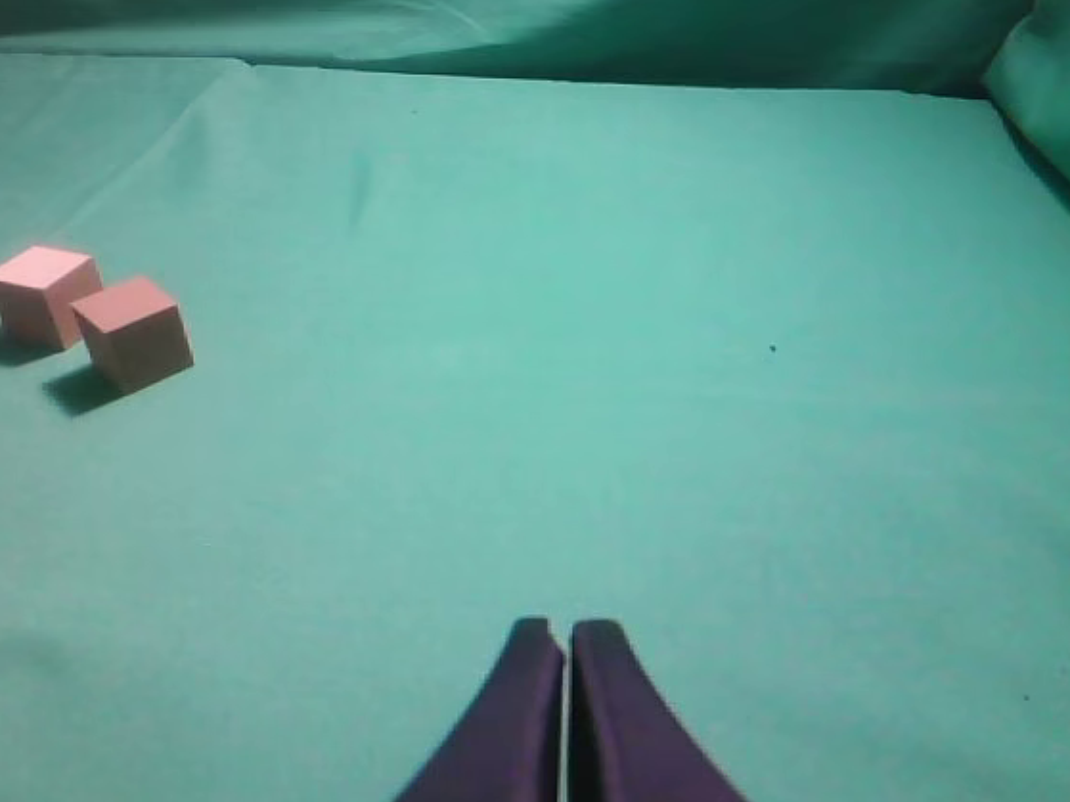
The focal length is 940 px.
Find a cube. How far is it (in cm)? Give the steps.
Pixel: (131, 324)
Edges: (116, 286), (154, 382)
Size in the image = sqrt((154 - 116)^2 + (382 - 286)^2) = 103 px
Real size: about 4.1 cm
Depth = focal length * real size / size in the image = 940 * 4.1 / 103 = 37.4 cm
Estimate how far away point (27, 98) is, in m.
0.63
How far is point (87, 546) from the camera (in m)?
0.29
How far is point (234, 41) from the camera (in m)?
0.72
